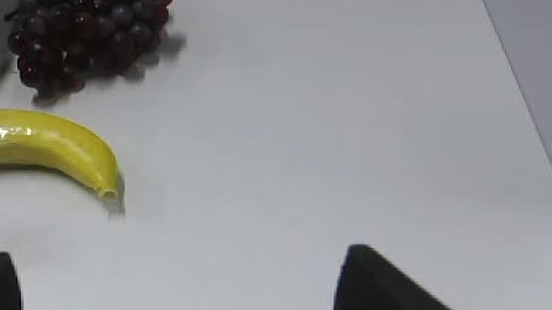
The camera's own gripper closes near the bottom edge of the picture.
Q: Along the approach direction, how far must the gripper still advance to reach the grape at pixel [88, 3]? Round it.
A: 16 inches
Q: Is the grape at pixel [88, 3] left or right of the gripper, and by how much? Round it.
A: 3 inches to the left
